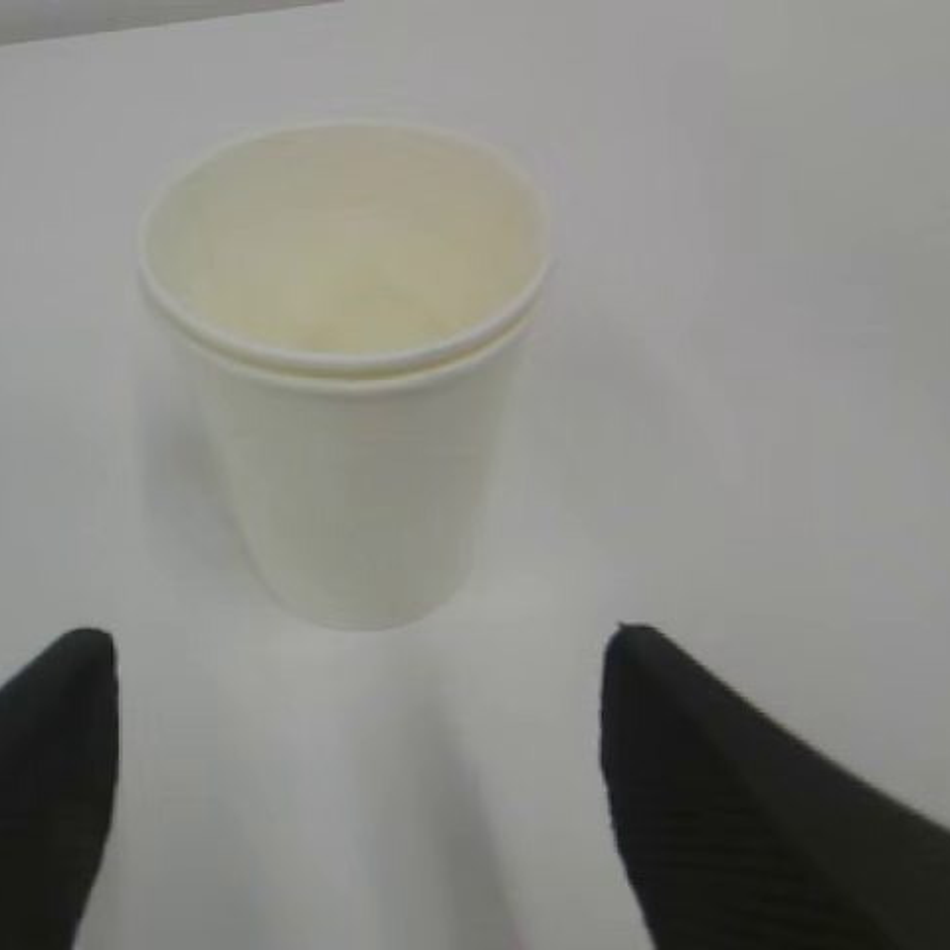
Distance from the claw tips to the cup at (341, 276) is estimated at 11 centimetres.
